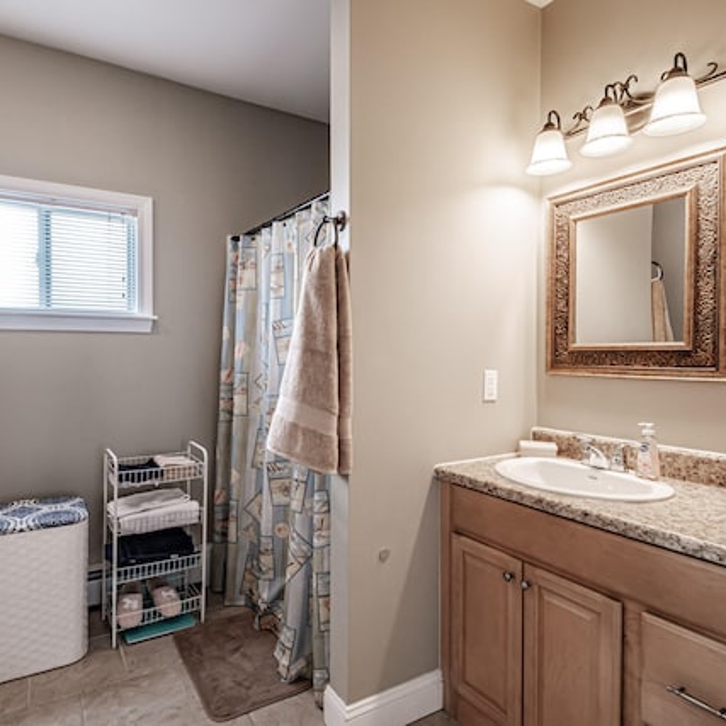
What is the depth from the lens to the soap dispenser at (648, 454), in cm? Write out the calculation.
Edge pixels: (648, 422), (648, 479)
Actual span across the view ≈ 18.3 cm
Apparent span = 479 − 422 = 57 px
Focal length ≈ 510 px
Distance = focal length × actual span ÷ apparent span = 510 × 18.3 ÷ 57 = 163.7 cm
